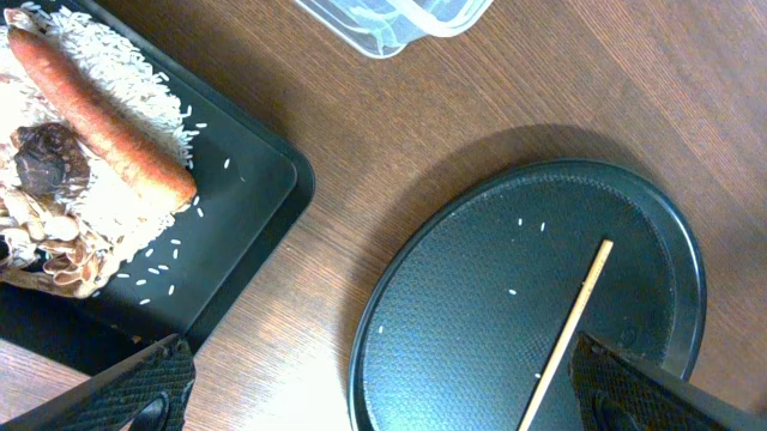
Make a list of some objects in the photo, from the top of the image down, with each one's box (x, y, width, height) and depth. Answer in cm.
- black rectangular tray: [0, 0, 314, 375], 27.4 cm
- white rice: [0, 1, 199, 248], 23.0 cm
- sausage: [8, 26, 189, 187], 22.6 cm
- black round plate: [349, 160, 357, 271], 34.2 cm
- wooden stick: [518, 239, 96, 192], 36.1 cm

